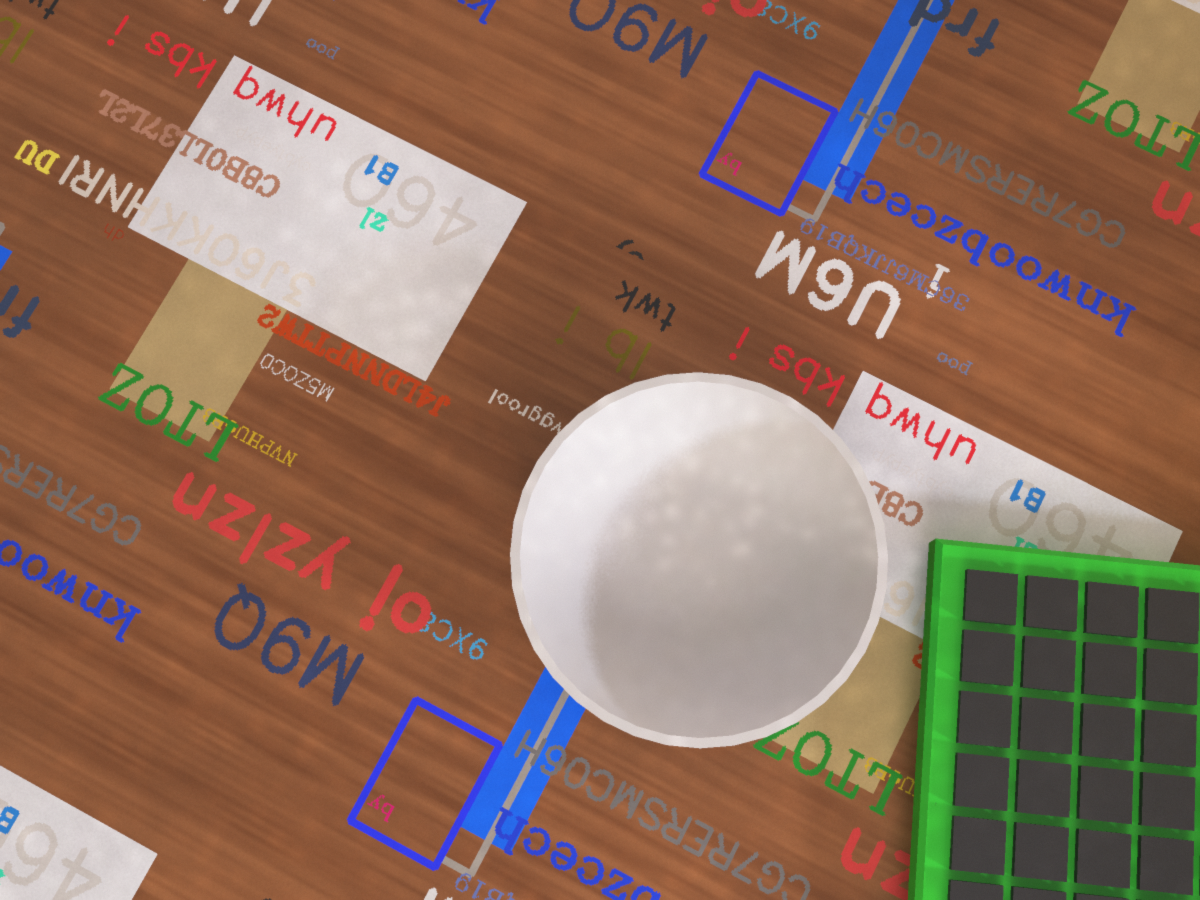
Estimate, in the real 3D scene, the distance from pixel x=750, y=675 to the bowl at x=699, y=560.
1.6 in.
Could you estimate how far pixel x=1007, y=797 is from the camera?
17.9 in.
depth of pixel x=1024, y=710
18.2 in.
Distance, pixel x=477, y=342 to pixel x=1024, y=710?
8.4 in.
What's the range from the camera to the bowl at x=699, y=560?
19.0 in.
